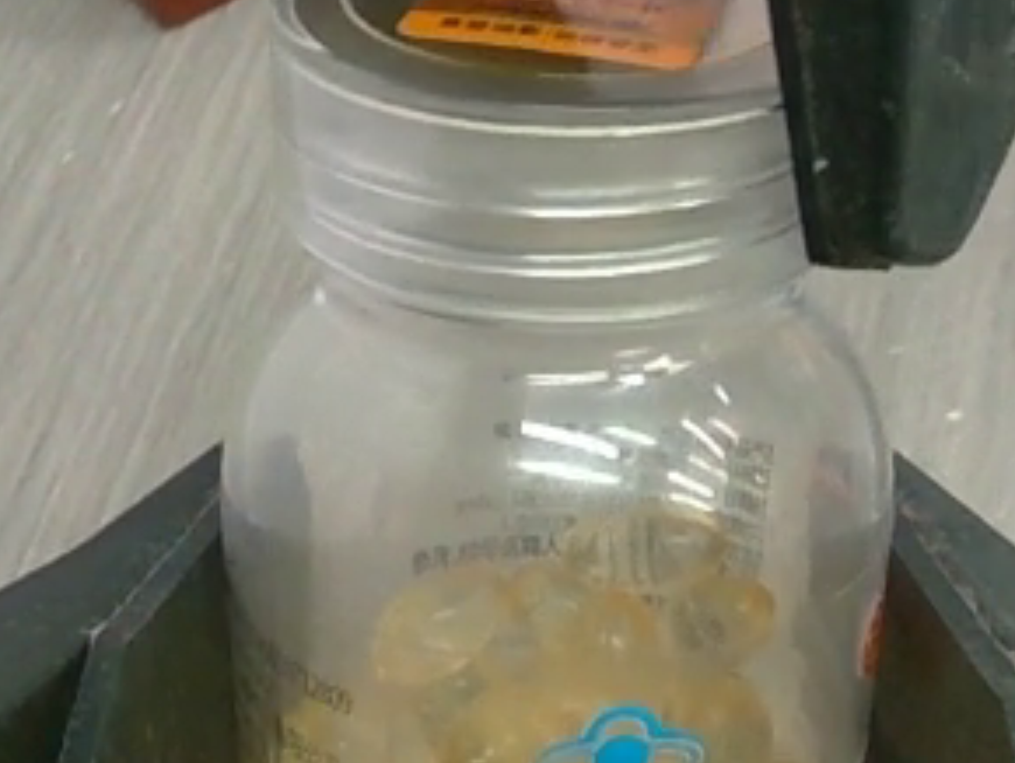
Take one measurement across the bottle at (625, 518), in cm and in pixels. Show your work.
Actual size ≈ 4.7 cm
Edge pixels: (225, 518), (890, 518)
Apparent size = 890 − 225 = 665 px
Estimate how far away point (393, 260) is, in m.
0.09
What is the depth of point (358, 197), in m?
0.09
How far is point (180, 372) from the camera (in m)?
0.42
